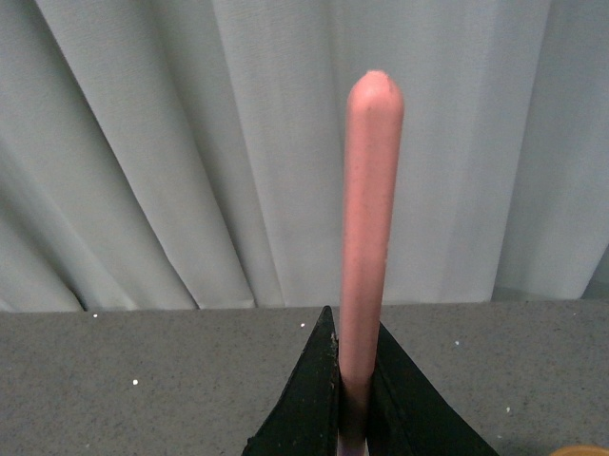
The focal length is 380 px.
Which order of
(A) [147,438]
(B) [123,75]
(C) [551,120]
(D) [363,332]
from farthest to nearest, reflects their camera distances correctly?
(A) [147,438] > (C) [551,120] > (B) [123,75] > (D) [363,332]

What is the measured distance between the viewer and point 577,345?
414 millimetres

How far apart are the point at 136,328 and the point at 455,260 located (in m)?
0.427

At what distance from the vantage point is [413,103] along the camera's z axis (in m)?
0.325

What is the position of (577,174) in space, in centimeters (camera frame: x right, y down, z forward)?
(26.9, -5.8, 37.1)

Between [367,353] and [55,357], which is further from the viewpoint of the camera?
[55,357]

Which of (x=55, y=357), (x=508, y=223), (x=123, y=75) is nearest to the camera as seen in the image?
(x=123, y=75)

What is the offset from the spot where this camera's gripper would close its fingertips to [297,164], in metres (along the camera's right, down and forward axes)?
(-0.015, -0.084, 0.245)

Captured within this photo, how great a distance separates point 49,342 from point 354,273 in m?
0.606

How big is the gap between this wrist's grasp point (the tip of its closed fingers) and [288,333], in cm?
39.5

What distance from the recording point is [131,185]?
1.217 ft

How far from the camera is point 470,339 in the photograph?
0.437 m

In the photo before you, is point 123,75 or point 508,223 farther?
point 508,223

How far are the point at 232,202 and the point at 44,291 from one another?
1.103ft

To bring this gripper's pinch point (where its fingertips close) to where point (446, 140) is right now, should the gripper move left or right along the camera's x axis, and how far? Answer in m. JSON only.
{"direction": "right", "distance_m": 0.118}

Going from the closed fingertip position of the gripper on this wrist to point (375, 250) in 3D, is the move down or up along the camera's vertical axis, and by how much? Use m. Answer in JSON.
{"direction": "up", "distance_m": 0.019}

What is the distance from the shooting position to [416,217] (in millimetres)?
403

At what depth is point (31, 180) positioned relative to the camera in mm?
412

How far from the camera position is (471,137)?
0.322m

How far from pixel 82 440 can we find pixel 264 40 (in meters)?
0.452

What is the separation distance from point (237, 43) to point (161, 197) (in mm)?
174

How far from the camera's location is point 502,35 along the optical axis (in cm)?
26.8

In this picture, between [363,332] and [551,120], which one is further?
[551,120]

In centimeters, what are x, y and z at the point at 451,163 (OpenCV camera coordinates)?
(13.4, -6.3, 34.6)

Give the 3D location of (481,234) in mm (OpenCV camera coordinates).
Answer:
(189, 2, 403)

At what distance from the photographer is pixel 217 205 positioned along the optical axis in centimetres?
41.7

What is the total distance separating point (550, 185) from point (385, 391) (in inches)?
16.17
